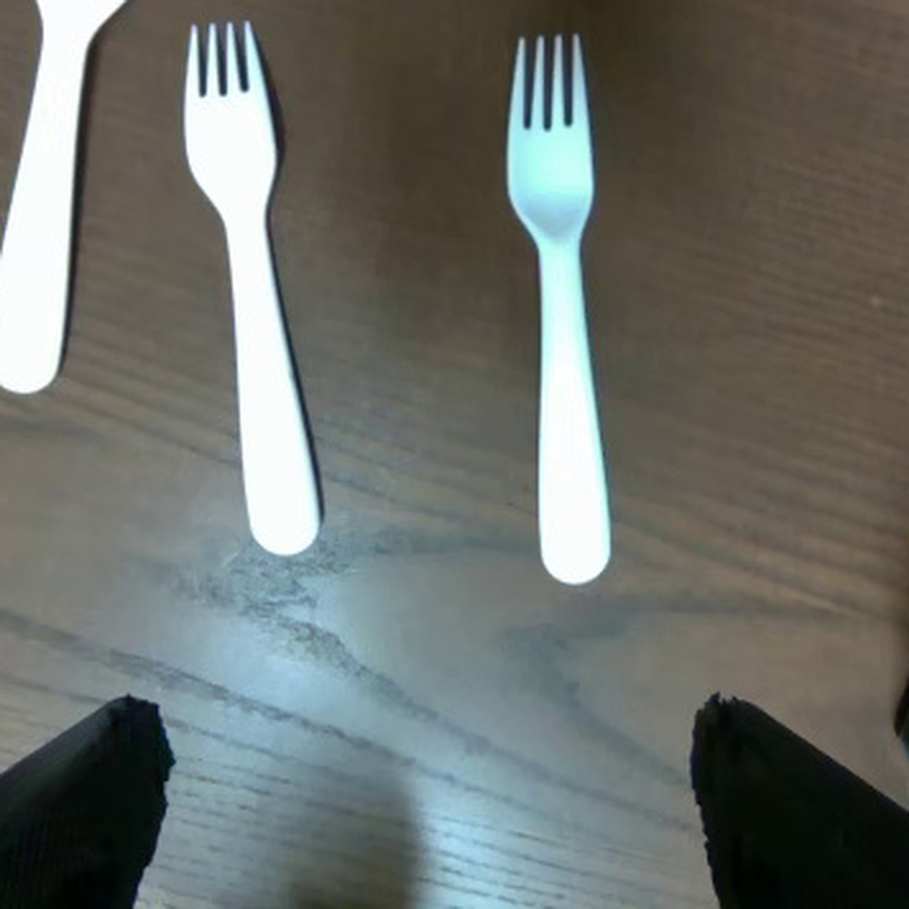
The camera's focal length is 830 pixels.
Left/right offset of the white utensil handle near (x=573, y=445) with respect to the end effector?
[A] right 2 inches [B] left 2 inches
A
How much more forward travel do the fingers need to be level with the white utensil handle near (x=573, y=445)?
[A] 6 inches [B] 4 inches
A
